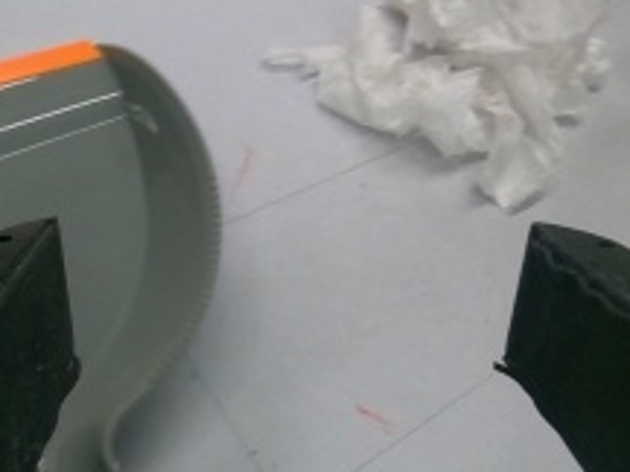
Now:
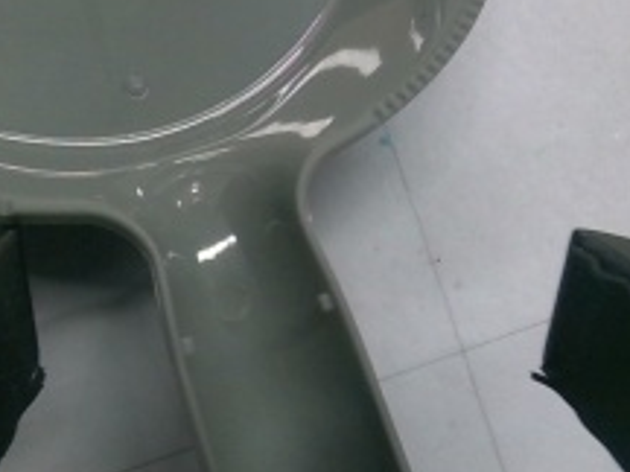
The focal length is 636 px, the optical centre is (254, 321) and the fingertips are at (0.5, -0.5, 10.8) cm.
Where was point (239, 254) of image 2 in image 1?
out of view
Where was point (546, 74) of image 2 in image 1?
[304, 294]
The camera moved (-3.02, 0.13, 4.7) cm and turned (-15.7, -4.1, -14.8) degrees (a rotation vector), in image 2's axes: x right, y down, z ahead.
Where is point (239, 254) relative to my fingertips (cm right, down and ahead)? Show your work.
In image 1: out of view, so can't triangulate
Estimated depth ≈ 9.8 cm
Right of the camera = (x − centre x) × depth / focal length = (239 − 254) × 9.8 / 636 = -0.2 cm
Down from the camera = (y − centre y) × depth / focal length = (254 − 321) × 9.8 / 636 = -1.0 cm
Offset = (right, down, depth) − fingertips = (-0.2, -1.0, 9.8) − (0.5, -0.5, 10.8) = (-0.7, -0.5, -1.0) cm
Between the fingers? yes
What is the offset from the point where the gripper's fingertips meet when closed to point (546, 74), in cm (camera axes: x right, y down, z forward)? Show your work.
In image 1: (304, 294)
Lens distortion: small
Corrected for the turn = (304, 294) rotated by (15.7, 4.1, 14.8) degrees = (382, 135)
Parallax in x = 382 − 546 = -164 px
Pixels from centre = 382 − 254 = 128 px
Depth = (focal length × move right − pixels from centre × move ahead) / parallax = (636 × (-3.02) − 128 × 4.7) / (-164) = (-1920.72 − 601.6) / (-164) = -2522.32 / (-164) = 15.4 cm
Right of the camera = (x − centre x) × depth / focal length = (546 − 254) × 15.4 / 636 = 7.1 cm
Down from the camera = (y − centre y) × depth / focal length = (74 − 321) × 15.4 / 636 = -6.0 cm
Offset = (right, down, depth) − fingertips = (7.1, -6.0, 15.4) − (0.5, -0.5, 10.8) = (6.6, -5.5, 4.6) cm
Between the fingers? no
